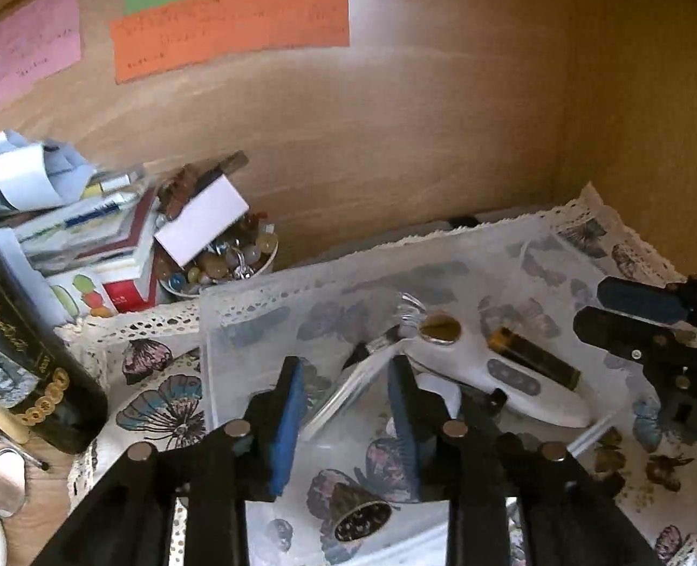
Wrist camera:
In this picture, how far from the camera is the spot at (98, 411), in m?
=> 0.18
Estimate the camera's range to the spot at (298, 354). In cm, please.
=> 23
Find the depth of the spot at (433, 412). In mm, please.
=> 83
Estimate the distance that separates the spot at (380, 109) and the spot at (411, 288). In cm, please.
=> 17
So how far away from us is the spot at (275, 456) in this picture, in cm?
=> 7
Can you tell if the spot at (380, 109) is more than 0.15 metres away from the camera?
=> Yes
